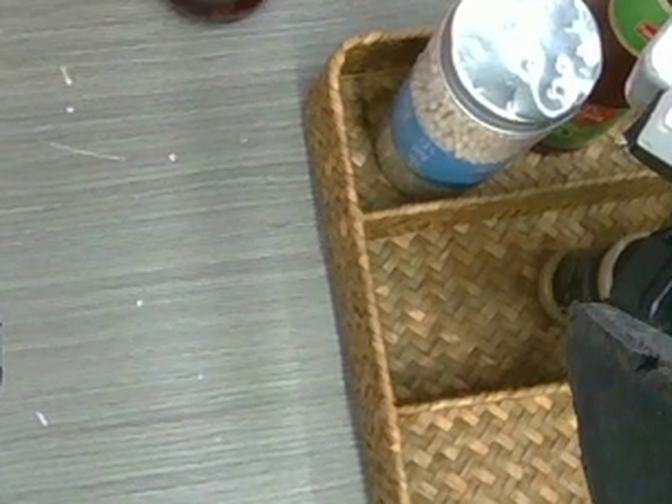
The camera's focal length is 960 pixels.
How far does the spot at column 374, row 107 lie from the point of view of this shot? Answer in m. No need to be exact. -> ~0.48 m
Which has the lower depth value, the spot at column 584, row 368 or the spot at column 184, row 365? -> The spot at column 584, row 368
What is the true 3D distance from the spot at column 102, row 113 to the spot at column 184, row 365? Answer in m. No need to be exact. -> ~0.13 m
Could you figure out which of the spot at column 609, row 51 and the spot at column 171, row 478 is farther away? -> The spot at column 171, row 478
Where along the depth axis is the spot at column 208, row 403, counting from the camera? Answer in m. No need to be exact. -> ~0.46 m
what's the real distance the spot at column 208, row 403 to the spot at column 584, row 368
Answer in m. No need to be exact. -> ~0.33 m
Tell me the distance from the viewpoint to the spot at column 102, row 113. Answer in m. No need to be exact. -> ~0.47 m
